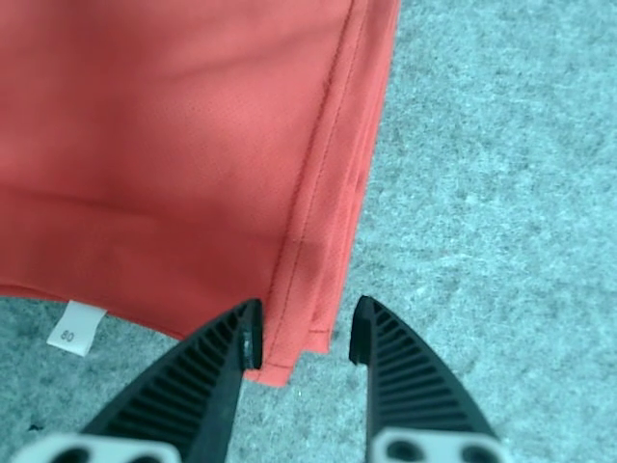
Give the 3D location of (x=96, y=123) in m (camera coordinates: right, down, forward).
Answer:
(-0.073, -0.037, 0.157)

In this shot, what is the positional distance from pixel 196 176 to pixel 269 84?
45 millimetres

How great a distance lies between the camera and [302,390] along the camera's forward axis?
172 mm

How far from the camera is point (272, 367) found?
0.157 metres

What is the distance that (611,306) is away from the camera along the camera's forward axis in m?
0.171

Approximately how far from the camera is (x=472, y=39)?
0.179 meters

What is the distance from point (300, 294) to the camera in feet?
0.515

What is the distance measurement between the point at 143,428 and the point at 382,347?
0.180 ft

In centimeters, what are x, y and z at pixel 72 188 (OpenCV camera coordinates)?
(-7.6, -1.3, 14.6)

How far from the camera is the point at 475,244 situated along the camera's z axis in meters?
0.174

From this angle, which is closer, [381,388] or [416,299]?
[381,388]

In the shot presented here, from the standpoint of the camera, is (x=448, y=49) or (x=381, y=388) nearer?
(x=381, y=388)

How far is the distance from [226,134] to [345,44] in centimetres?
5.8

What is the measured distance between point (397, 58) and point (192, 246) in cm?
11.2

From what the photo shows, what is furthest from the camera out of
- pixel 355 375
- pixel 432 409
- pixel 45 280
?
pixel 355 375

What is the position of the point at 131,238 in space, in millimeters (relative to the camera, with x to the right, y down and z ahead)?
(-56, 4, 143)

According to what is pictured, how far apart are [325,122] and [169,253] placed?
74 millimetres

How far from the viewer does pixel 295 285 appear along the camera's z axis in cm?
15.7

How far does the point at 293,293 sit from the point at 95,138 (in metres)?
0.089

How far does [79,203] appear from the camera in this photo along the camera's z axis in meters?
0.145

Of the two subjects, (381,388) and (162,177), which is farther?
(162,177)

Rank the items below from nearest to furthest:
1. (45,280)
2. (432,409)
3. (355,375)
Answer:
(432,409)
(45,280)
(355,375)

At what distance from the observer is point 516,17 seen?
0.179 m
